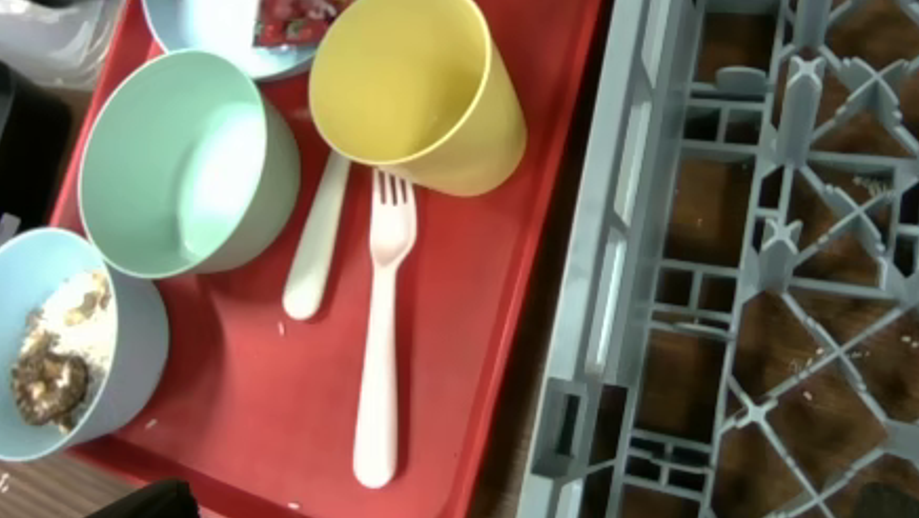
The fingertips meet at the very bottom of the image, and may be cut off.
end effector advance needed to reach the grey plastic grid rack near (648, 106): 17.7 centimeters
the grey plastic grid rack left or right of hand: right
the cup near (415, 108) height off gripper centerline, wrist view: 0.5 centimeters up
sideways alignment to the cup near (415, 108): 5.2 centimeters to the left
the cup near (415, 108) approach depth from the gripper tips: 24.5 centimeters
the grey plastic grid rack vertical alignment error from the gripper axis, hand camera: 2.0 centimeters up
